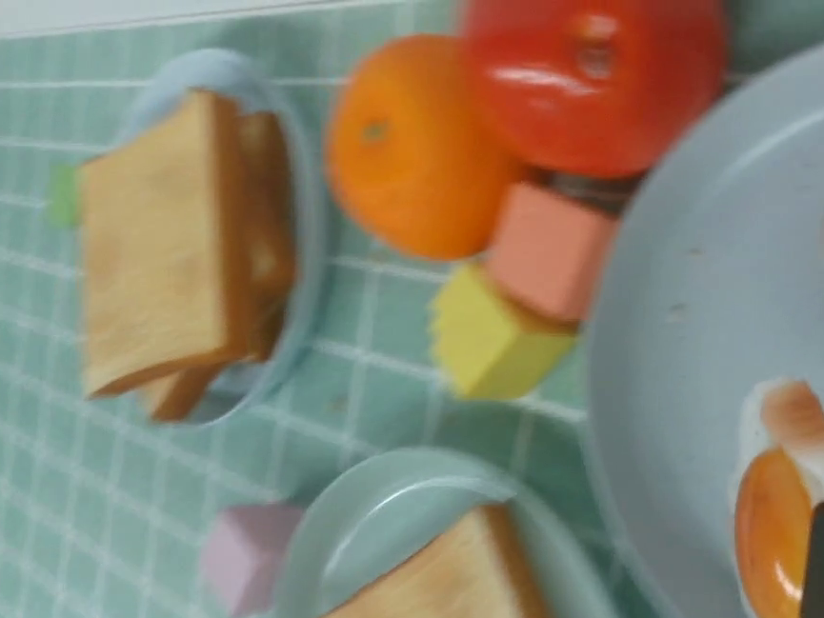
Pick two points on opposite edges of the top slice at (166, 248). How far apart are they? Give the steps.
Real span ~ 11.4 cm
Endpoints: (164, 119), (168, 374)
Span in pixels = sqrt((168 - 164)**2 + (374 - 119)**2) = 255 px
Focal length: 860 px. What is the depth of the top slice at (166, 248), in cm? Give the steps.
Distance from the camera = focal length * real span / span in pixels = 860 * 11.4 / 255 = 38.4 cm
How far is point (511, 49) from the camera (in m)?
0.232
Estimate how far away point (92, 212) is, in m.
0.422
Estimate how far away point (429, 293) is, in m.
0.353
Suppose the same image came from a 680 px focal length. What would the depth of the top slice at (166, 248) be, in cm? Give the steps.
Distance from the camera = focal length * real span / span in pixels = 680 * 11.4 / 255 = 30.4 cm
